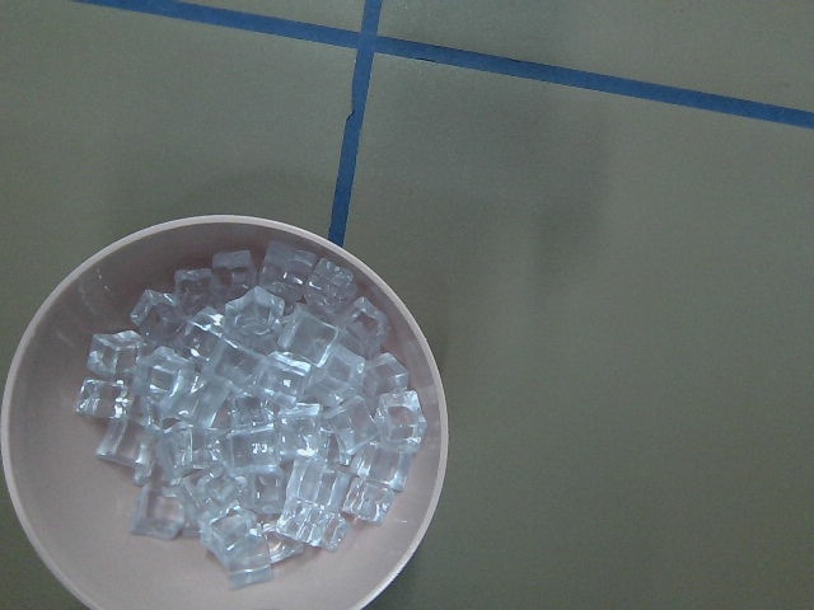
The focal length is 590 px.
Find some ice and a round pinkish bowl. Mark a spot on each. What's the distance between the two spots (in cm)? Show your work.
Ice: at (115, 352), depth ≈ 31.0 cm
Round pinkish bowl: at (71, 496), depth ≈ 29.8 cm
Difference in the image plane ≈ 7.4 cm
Depth difference = 31.0 - 29.8 = 1.2 cm
Distance = √(difference in the image plane² + depth difference²) = √(7.4² + 1.2²) = 7.5 cm
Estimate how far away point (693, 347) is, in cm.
37.5
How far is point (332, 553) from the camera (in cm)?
32.2
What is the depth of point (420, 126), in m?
0.36
